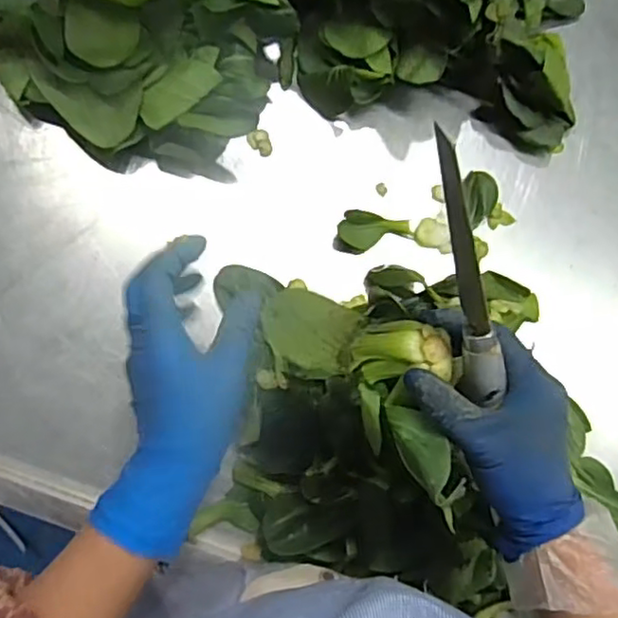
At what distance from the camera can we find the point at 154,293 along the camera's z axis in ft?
1.163

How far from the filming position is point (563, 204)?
56.6 cm

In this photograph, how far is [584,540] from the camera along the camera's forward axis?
33.5cm

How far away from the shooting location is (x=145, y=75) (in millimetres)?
495

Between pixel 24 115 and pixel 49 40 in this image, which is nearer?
pixel 49 40

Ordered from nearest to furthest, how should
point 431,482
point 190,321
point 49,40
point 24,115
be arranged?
point 431,482
point 190,321
point 49,40
point 24,115

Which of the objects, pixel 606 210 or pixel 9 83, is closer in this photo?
pixel 9 83

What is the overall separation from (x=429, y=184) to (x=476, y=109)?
87 millimetres

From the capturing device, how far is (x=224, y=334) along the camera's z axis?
1.164 feet

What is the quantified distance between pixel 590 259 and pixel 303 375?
277mm

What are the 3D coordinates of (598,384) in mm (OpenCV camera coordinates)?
(247, 65, 536)

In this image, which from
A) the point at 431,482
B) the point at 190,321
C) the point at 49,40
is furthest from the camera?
the point at 49,40

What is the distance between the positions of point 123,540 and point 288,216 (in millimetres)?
314

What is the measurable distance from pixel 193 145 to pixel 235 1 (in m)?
0.109

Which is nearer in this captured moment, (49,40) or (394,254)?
(49,40)

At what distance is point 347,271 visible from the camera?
1.755 feet

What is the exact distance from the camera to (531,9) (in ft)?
1.764

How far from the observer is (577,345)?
54.1cm

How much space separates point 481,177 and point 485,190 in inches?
0.48

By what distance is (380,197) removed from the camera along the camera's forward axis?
0.549 m

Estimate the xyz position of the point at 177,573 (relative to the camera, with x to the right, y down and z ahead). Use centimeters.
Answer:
(-9.1, 18.5, 43.6)

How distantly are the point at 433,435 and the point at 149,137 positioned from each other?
327mm

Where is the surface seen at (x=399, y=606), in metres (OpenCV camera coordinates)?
(0.039, 0.126, 0.264)
